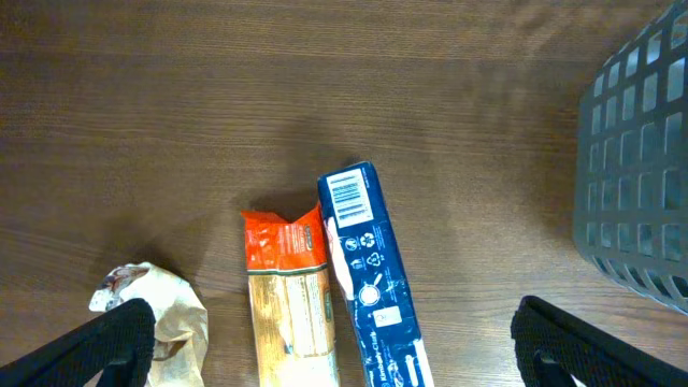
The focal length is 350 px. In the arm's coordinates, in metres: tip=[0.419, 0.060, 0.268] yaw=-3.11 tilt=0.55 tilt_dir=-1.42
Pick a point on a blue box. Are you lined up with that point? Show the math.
Blue box: pixel (363, 251)
Spot straight below the gripper: (360, 256)
Offset right in the image ≈ 0.002 m
Offset up in the image ≈ 0.005 m
Image right, in the arm's axes = (cos(yaw), sin(yaw)) = (cos(-3.11), sin(-3.11)) = (-1.000, -0.032)
Image up, in the arm's axes = (-sin(yaw), cos(yaw)) = (0.032, -1.000)
Move = offset right × image right + offset up × image up = 0.002 × (-1.000, -0.032) + 0.005 × (0.032, -1.000) = (-0.002, -0.005) m
Target = tip + move = (0.419, 0.060) + (-0.002, -0.005) = (0.417, 0.055) m
Distance to move = √((-0.002)² + (-0.005)²) = 0.005 m
Lined up (within 0.02 m)? 0.005 < 0.02, so yes
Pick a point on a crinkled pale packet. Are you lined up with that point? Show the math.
Crinkled pale packet: pixel (137, 281)
Spot straight below the gripper: (360, 256)
Offset right in the image ≈ -0.213 m
Offset up in the image ≈ -0.028 m
Image right, in the arm's axes = (cos(yaw), sin(yaw)) = (cos(-3.11), sin(-3.11)) = (-1.000, -0.032)
Image up, in the arm's axes = (-sin(yaw), cos(yaw)) = (0.032, -1.000)
Move = offset right × image right + offset up × image up = -0.213 × (-1.000, -0.032) + (-0.028) × (0.032, -1.000) = (0.212, 0.035) m
Target = tip + move = (0.419, 0.060) + (0.212, 0.035) = (0.631, 0.095) m
Distance to move = √(0.212² + 0.035²) = 0.215 m
Lined up (within 0.02 m)? 0.215 ≥ 0.02, so no
